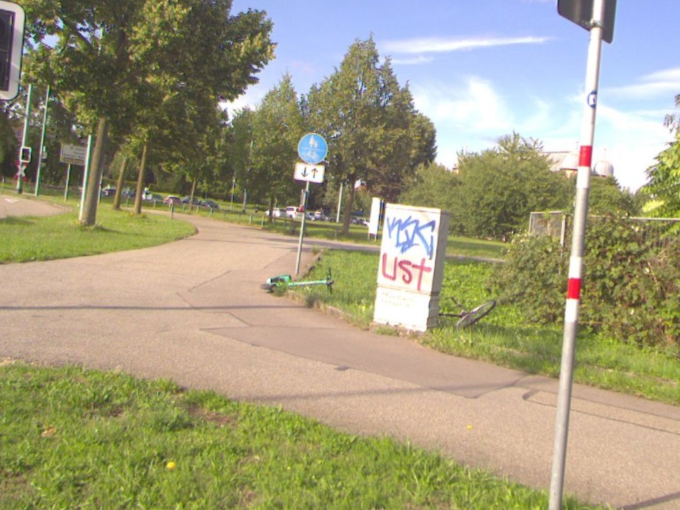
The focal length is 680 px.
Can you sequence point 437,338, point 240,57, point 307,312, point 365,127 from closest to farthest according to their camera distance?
point 437,338 < point 307,312 < point 240,57 < point 365,127

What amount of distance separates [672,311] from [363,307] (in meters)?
3.92

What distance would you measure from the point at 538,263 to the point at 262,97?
32775mm

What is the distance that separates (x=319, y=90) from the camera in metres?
32.1

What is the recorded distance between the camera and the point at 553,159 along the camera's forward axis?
59.6 m

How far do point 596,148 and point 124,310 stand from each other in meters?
6.60

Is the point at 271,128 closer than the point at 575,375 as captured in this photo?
No

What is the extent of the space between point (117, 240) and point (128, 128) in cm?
542

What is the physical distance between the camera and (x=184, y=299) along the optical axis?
9676 millimetres

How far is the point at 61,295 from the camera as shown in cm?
909

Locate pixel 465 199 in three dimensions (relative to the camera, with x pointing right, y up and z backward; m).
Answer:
(11.50, 4.86, -61.01)

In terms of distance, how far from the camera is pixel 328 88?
29798 millimetres

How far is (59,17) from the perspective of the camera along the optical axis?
16.1m

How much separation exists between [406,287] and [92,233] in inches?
492

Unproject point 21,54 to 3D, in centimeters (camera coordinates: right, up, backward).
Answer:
(-329, 202, -745)

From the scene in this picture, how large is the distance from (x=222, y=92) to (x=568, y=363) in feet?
42.7

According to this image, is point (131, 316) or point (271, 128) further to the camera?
point (271, 128)

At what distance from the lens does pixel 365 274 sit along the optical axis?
1530 cm

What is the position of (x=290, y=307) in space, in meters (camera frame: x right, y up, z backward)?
(-0.66, -0.71, -9.66)

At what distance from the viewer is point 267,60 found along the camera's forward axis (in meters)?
17.7

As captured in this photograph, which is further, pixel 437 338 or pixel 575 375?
pixel 437 338

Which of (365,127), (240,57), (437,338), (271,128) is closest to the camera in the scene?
(437,338)

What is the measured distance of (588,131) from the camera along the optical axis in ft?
10.5
